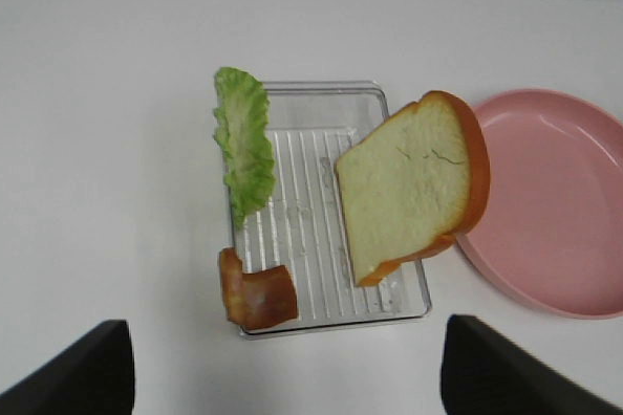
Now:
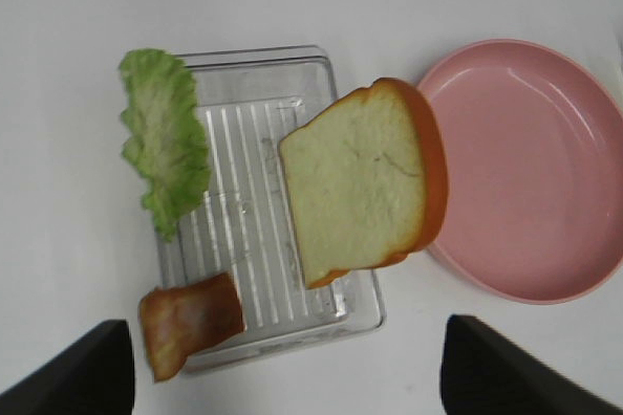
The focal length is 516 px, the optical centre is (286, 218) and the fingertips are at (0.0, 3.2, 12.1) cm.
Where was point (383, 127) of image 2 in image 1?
[431, 128]
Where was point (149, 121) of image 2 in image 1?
[231, 126]
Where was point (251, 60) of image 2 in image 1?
[316, 88]
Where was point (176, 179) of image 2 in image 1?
[246, 182]
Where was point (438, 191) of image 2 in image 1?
[482, 176]
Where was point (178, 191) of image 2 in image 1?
[247, 192]
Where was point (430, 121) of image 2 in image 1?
[474, 121]
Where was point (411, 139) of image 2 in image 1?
[457, 134]
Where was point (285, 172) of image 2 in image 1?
[340, 185]
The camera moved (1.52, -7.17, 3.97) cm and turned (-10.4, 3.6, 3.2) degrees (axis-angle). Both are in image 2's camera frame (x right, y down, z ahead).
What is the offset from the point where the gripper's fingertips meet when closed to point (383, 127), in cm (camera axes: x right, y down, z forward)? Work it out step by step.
In image 1: (431, 128)
Lens distortion: small
Corrected for the turn = (431, 128) rotated by (10.4, -3.6, -3.2) degrees = (395, 22)
Disparity in y = 22 - 127 = -105 px
Pixels from centre = 22 - 218 = -196 px
Depth = (focal length * move down - pixels from centre * move ahead) / disparity = (516 * (-7.17) - (-196) * 3.97) / (-105) = (-3699.72 - (-778.12)) / (-105) = -2921.6 / (-105) = 27.8 cm
Right of the camera = (x - centre x) * depth / focal length = (383 - 286) * 27.8 / 516 = 5.2 cm
Down from the camera = (y - centre y) * depth / focal length = (127 - 218) * 27.8 / 516 = -4.9 cm
From the fingertips = (right, down, depth) - fingertips = (5.2, -4.9, 27.8) - (0.0, 3.2, 12.1) = (5.2, -8.1, 15.7) cm
Between the fingers? no
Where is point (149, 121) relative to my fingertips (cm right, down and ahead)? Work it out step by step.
In image 1: (231, 126)
Lens distortion: small
Corrected for the turn = (231, 126) rotated by (10.4, -3.6, -3.2) degrees = (186, 28)
Disparity in y = 28 - 121 = -93 px
Pixels from centre = 28 - 218 = -190 px
Depth = (focal length * move down - pixels from centre * move ahead) / disparity = (516 * (-7.17) - (-190) * 3.97) / (-93) = (-3699.72 - (-754.3)) / (-93) = -2945.42 / (-93) = 31.7 cm
Right of the camera = (x - centre x) * depth / focal length = (149 - 286) * 31.7 / 516 = -8.4 cm
Down from the camera = (y - centre y) * depth / focal length = (121 - 218) * 31.7 / 516 = -6.0 cm
From the fingertips = (right, down, depth) - fingertips = (-8.4, -6.0, 31.7) - (0.0, 3.2, 12.1) = (-8.4, -9.2, 19.6) cm
Between the fingers? no
